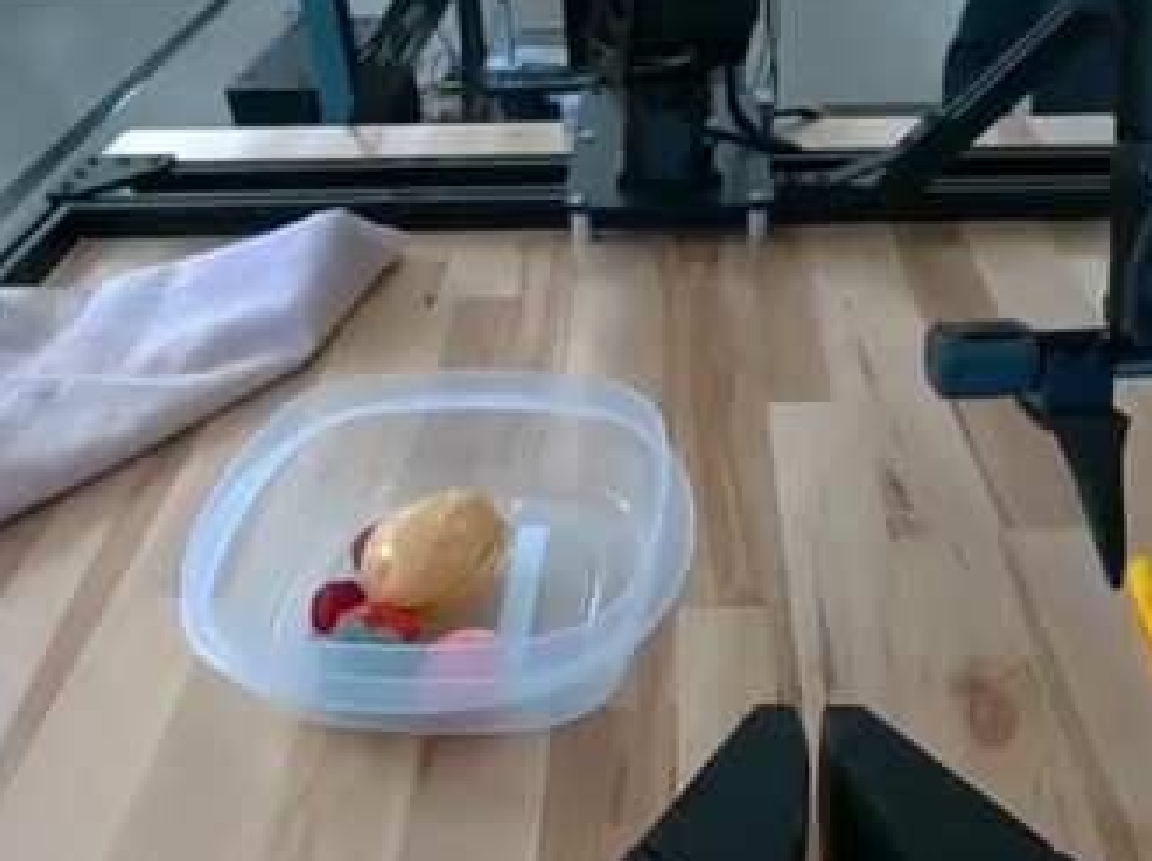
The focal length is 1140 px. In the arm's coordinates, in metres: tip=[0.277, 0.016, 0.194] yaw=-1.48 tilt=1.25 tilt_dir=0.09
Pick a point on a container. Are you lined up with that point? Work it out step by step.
Container: pixel (551, 439)
Going straight down, the gripper lands: below the image
Gap right in the image ≈ -0.092 m
Gap up in the image ≈ 0.369 m
Image right, in the arm's axes = (cos(yaw), sin(yaw)) = (cos(-1.48), sin(-1.48)) = (0.091, -0.996)
Image up, in the arm's axes = (-sin(yaw), cos(yaw)) = (0.996, 0.091)
Move = gap right · image right + gap up · image up = -0.092 · (0.091, -0.996) + 0.369 · (0.996, 0.091) = (0.359, 0.125) m
New position = tip + move = (0.277, 0.016) + (0.359, 0.125) = (0.636, 0.141) m
Length of the move = √(0.359² + 0.125²) = 0.380 m
Lined up (within 0.02 m)? 0.380 ≥ 0.02, so no
